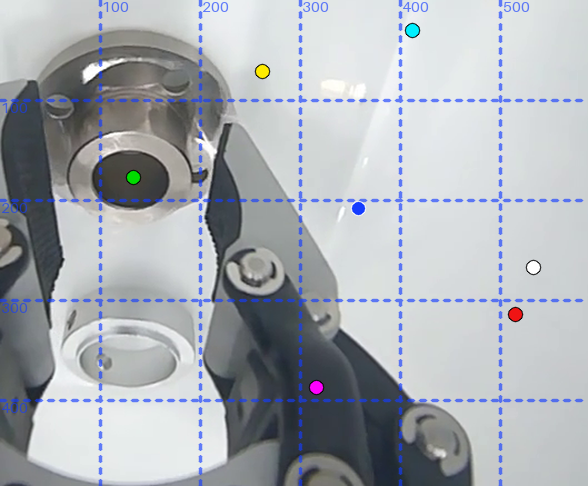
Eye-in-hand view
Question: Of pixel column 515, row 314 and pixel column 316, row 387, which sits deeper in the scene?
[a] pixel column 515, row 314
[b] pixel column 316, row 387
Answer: [a]

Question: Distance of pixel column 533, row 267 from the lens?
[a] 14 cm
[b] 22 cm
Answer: [b]

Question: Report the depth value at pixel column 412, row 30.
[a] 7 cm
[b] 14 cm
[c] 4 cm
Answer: [b]

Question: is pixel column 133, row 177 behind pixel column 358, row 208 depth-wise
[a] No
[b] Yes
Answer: [a]

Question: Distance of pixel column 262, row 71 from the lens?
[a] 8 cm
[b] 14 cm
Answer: [b]

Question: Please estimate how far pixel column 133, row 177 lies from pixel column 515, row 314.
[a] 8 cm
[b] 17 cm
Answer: [b]

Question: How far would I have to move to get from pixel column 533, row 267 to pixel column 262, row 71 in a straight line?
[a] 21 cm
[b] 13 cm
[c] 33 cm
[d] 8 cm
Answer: [b]

